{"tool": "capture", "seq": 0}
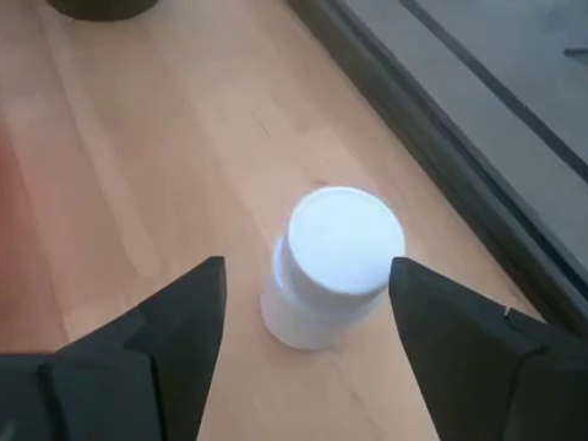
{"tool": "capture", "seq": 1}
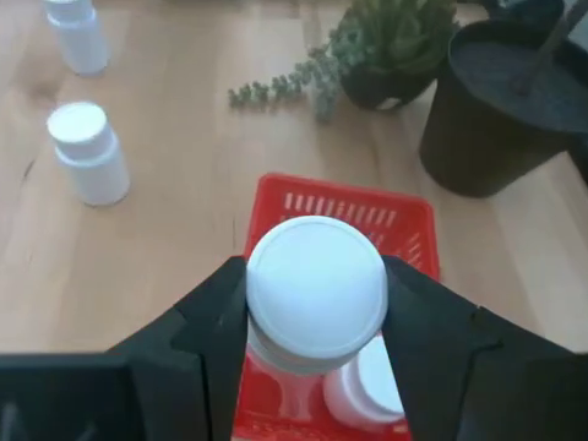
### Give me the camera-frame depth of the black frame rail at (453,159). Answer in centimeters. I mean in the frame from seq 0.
Roughly 20.8 cm from the viewpoint.

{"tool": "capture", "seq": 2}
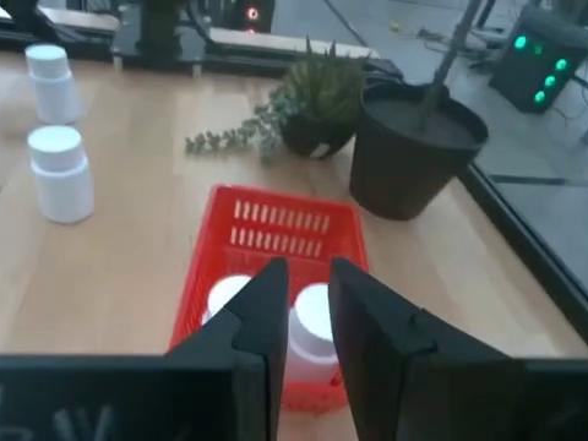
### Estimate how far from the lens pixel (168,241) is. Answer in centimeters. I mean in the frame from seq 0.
18.2 cm from the camera.

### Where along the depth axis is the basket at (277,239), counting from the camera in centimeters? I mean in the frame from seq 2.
I'd estimate 32.8 cm.

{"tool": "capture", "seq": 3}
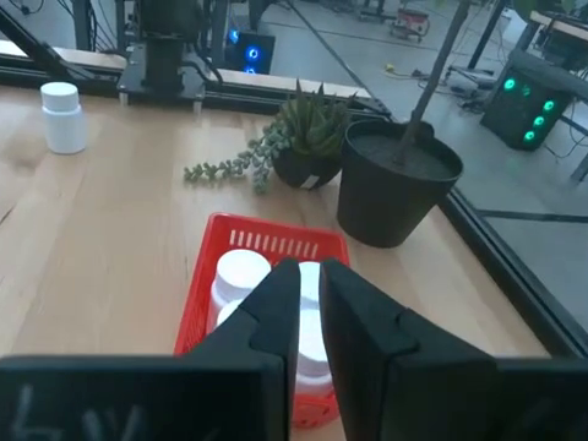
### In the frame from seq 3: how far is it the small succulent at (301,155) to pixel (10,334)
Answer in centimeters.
30.8 cm

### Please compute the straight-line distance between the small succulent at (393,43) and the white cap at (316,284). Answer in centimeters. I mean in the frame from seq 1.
Around 27.5 cm, point to point.

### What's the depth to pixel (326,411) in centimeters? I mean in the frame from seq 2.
Around 24.7 cm.

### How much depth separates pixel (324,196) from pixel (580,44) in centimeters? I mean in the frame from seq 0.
160.2 cm farther.

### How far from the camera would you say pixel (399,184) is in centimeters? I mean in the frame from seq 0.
About 21.7 cm from the camera.

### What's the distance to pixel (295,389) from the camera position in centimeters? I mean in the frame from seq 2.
It's 20.9 cm away.

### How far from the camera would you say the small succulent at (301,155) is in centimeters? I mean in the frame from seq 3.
The depth is 43.7 cm.

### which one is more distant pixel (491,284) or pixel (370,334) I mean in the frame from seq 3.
Pixel (491,284) is the more distant one.

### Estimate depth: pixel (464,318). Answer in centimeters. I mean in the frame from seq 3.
It's about 37.4 cm away.

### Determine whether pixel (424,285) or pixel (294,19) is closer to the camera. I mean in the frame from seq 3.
Pixel (424,285), it seems.

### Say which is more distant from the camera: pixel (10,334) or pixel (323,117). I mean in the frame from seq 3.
Looks like pixel (323,117).

